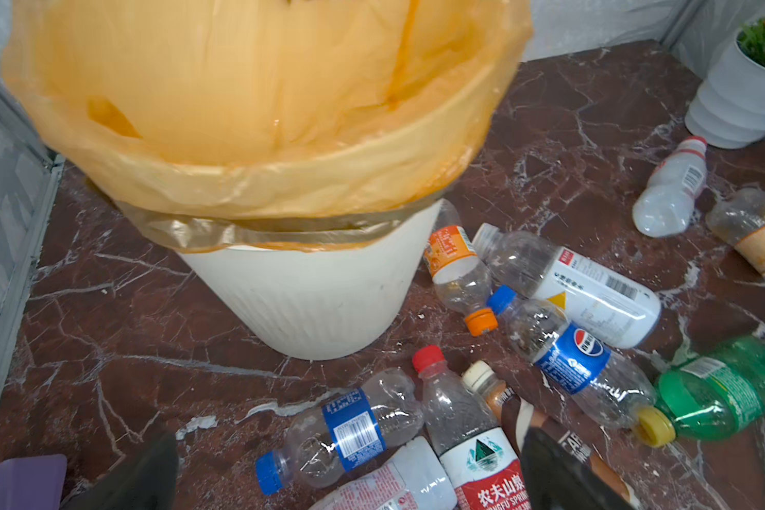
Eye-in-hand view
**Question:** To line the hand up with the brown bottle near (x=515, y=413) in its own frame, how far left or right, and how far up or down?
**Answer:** Right by 15.8 cm; down by 18.3 cm

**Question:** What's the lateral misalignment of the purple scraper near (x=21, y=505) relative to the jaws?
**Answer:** Left by 29.4 cm

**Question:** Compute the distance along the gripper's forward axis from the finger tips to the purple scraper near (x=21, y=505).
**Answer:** 12.0 cm

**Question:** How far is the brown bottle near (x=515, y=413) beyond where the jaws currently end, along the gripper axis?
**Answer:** 16.3 cm

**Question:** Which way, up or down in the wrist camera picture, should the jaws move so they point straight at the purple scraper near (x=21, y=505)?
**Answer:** Down

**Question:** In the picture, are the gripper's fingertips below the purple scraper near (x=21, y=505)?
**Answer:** No

